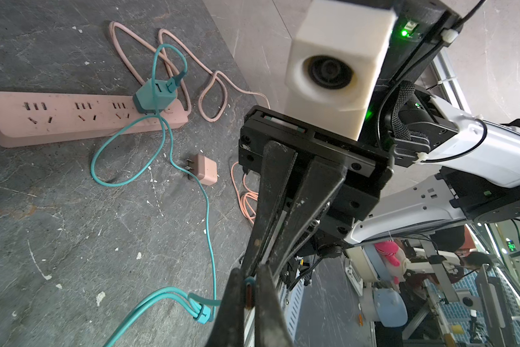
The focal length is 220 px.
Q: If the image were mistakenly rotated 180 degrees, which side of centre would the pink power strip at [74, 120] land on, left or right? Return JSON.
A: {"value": "right"}
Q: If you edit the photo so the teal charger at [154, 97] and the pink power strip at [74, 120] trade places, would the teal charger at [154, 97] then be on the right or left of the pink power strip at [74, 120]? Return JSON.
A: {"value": "left"}
